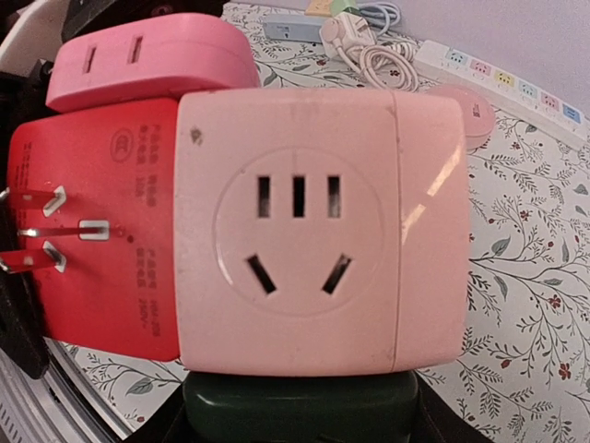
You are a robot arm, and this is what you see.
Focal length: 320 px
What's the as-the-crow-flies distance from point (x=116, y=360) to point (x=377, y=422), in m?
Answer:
0.298 m
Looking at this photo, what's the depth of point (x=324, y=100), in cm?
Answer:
Estimated at 5.7 cm.
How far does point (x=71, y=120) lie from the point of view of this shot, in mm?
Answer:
Roughly 61 mm from the viewpoint.
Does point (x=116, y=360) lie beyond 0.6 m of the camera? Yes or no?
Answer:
No
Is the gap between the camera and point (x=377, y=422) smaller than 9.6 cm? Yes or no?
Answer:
Yes
